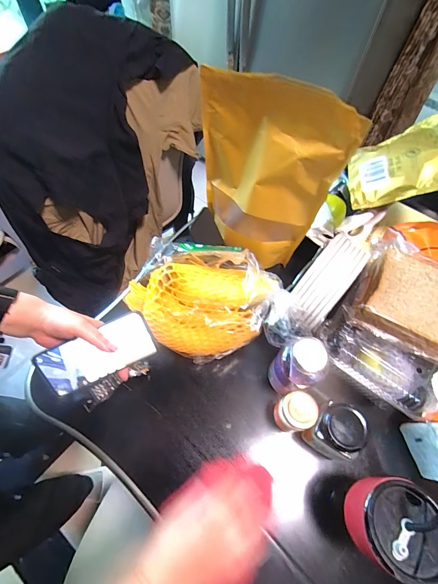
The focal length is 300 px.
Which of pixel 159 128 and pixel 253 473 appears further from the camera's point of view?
pixel 159 128

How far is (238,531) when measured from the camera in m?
0.378

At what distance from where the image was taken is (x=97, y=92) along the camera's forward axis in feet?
1.931

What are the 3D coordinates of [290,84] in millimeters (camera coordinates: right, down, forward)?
(81, -233, 339)

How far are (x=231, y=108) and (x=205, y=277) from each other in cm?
23.8

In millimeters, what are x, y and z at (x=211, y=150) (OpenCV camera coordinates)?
(-12, -235, 500)

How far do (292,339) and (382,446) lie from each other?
22.7 centimetres

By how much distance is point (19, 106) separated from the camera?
0.535 metres

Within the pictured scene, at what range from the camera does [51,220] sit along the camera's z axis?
67.9 centimetres

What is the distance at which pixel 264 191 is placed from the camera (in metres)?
0.475

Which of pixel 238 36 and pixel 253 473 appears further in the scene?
pixel 238 36

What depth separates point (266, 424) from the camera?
46.5 centimetres

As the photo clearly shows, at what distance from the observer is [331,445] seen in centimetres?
39.8

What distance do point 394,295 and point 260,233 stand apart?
9.18 inches

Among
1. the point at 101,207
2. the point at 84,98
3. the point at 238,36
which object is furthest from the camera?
the point at 238,36

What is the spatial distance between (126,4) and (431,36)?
4.671 ft

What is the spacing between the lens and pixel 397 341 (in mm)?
425

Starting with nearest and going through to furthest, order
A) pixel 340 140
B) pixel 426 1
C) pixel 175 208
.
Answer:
pixel 340 140 < pixel 175 208 < pixel 426 1

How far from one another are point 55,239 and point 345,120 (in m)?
0.630

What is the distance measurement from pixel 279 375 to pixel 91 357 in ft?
0.914

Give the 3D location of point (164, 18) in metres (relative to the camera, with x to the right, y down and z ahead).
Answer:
(-0.263, -1.321, 1.458)

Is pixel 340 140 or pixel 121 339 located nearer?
pixel 340 140

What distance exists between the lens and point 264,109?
1.294 feet
